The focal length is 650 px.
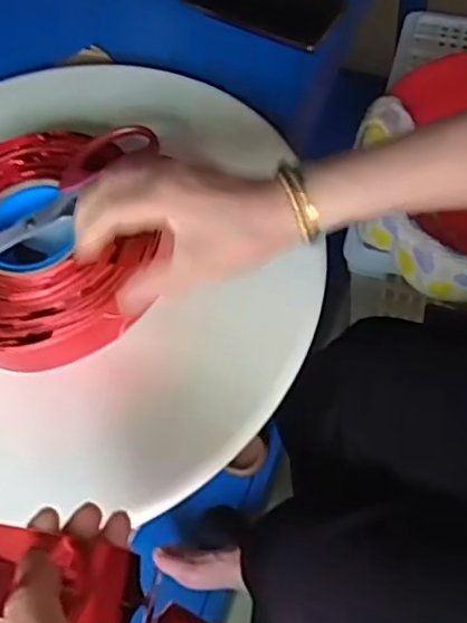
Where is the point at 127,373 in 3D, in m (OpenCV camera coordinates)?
(-0.069, 0.040, 0.481)

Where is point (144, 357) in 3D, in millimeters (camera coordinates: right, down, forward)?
(-59, 30, 485)

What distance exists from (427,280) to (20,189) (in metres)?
0.395

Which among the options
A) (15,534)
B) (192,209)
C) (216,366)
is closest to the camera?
(15,534)

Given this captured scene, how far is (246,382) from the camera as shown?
481mm

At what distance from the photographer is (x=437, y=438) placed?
22.56 inches

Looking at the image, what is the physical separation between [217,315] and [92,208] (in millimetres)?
135

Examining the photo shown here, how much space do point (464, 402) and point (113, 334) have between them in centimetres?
31.4

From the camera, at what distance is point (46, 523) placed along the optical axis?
1.085ft

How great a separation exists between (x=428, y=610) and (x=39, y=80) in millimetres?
538

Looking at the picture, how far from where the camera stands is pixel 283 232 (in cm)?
37.8

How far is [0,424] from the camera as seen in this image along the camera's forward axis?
0.482 meters

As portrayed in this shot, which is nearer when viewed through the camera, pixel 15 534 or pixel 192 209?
pixel 15 534

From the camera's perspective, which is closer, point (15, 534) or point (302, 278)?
point (15, 534)

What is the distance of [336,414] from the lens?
605 millimetres

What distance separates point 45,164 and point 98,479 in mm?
239

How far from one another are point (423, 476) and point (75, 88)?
0.458m

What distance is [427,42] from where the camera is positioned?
90.9cm

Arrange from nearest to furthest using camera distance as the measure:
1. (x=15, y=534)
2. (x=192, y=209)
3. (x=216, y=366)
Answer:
(x=15, y=534) → (x=192, y=209) → (x=216, y=366)

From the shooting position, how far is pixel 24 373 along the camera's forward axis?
49.2 cm

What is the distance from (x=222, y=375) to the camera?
48.2 centimetres

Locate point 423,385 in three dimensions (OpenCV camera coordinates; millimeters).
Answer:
(180, 67, 600)
